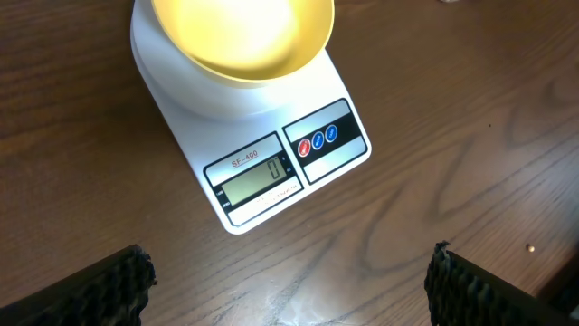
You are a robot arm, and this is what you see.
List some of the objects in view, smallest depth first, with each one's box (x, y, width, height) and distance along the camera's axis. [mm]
1. yellow bowl: [152, 0, 183, 83], 225 mm
2. white kitchen scale: [130, 0, 241, 235], 240 mm

